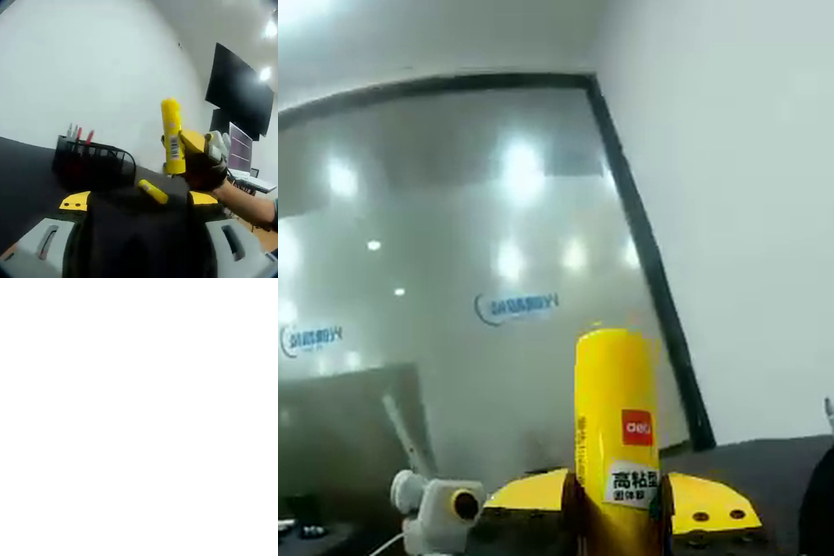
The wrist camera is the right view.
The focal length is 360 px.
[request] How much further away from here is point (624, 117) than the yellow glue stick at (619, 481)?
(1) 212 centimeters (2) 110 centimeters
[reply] (2)
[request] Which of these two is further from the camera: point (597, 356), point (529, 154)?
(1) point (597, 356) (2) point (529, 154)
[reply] (2)
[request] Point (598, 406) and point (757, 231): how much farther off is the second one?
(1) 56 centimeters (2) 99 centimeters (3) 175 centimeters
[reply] (1)
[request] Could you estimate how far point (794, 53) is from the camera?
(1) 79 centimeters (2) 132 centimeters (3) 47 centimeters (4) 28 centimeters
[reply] (3)
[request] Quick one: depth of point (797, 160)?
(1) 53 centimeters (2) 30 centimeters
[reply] (1)
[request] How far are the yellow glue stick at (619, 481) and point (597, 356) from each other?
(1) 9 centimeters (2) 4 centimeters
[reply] (2)
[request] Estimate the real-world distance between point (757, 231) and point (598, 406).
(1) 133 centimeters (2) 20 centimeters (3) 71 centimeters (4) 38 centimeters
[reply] (3)
